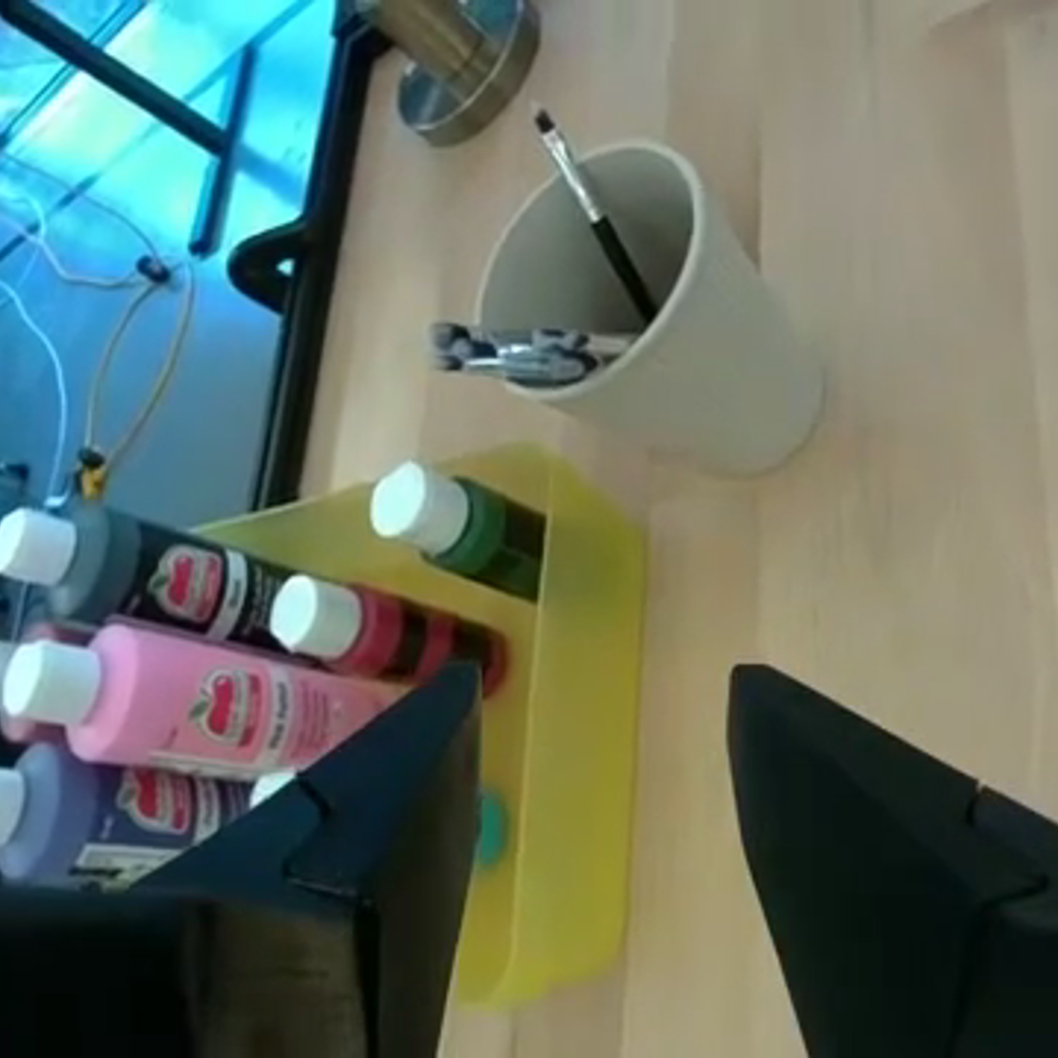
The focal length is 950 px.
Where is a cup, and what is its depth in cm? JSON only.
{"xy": [712, 386], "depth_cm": 28.7}
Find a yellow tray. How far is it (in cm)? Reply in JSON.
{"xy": [548, 900], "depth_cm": 29.1}
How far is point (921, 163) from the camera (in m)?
0.340
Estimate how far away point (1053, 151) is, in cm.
30.9
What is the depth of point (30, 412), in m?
3.407
